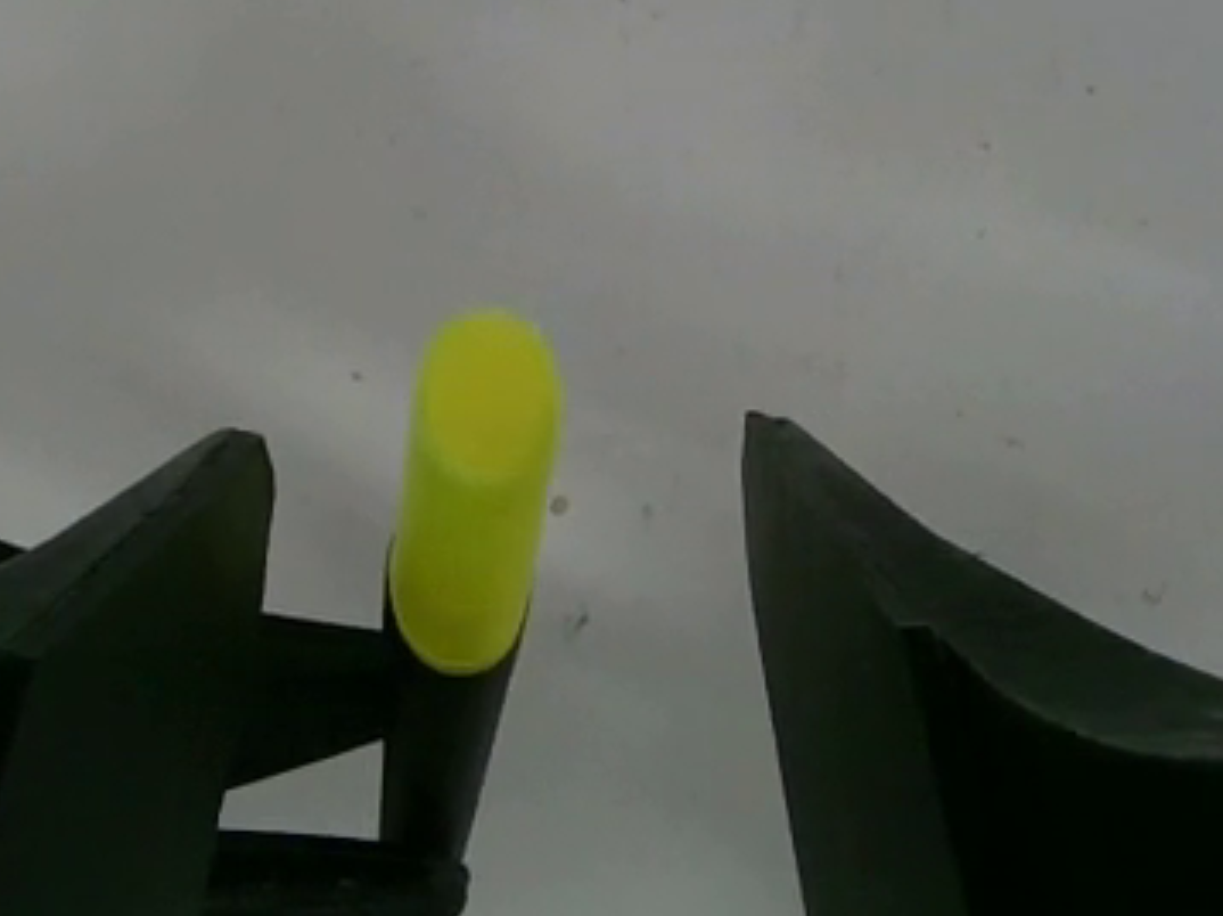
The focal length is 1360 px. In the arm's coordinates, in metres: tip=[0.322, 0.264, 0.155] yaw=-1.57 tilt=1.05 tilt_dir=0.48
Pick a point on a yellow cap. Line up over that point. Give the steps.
Yellow cap: pixel (490, 387)
Where the gripper would land: (505, 450)
Offset right in the image ≈ 0.005 m
Offset up in the image ≈ 0.008 m
Image right, in the arm's axes = (cos(yaw), sin(yaw)) = (cos(-1.57), sin(-1.57)) = (0.001, -1.000)
Image up, in the arm's axes = (-sin(yaw), cos(yaw)) = (1.000, 0.001)
Move = offset right × image right + offset up × image up = 0.005 × (0.001, -1.000) + 0.008 × (1.000, 0.001) = (0.008, -0.005) m
Goal = tip + move = (0.322, 0.264) + (0.008, -0.005) = (0.330, 0.259) m
Distance to move = √(0.008² + (-0.005)²) = 0.009 m
Already lined up (within 0.02 m)? 0.009 < 0.02, so yes
